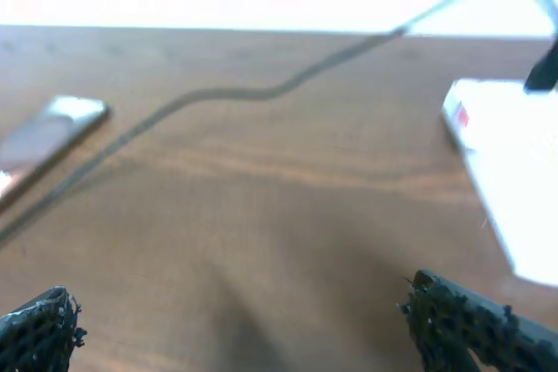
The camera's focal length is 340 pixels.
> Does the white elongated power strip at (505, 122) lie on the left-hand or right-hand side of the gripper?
Right
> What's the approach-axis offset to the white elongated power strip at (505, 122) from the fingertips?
17.5 centimetres
